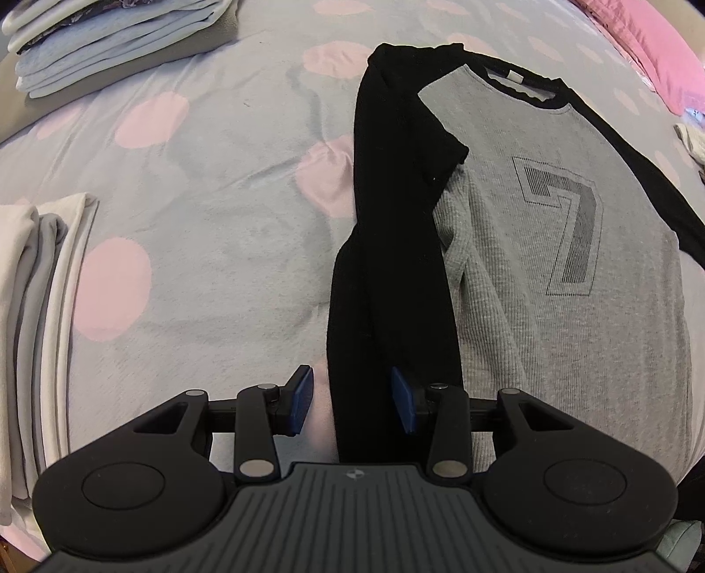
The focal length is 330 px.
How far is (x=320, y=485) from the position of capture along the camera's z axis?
56mm

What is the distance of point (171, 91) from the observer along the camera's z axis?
0.22 m

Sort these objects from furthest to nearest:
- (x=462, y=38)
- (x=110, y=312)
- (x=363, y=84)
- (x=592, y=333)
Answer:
1. (x=462, y=38)
2. (x=363, y=84)
3. (x=592, y=333)
4. (x=110, y=312)

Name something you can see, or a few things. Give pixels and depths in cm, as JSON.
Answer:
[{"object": "folded-in black sleeve", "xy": [391, 273], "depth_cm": 17.2}, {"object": "dotted bedspread", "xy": [211, 246], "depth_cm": 18.6}, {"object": "grey shirt", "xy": [568, 273], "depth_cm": 20.4}]

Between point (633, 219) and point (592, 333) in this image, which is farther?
point (633, 219)

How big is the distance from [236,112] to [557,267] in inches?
10.70

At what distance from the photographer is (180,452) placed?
60 mm

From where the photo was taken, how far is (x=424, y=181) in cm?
19.5

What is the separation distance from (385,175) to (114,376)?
8.30 inches

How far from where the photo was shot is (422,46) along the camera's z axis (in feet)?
0.92

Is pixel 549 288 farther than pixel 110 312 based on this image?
Yes

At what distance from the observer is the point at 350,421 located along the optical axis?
155 millimetres

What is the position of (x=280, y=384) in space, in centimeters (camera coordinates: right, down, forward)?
(-3.9, 4.7, 16.9)

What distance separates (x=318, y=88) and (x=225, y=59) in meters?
0.11

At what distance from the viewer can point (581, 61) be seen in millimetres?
358

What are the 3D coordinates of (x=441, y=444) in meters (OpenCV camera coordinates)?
(0.020, 0.035, 0.069)

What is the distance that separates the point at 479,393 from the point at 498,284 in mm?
69

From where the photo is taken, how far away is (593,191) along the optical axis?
238 mm
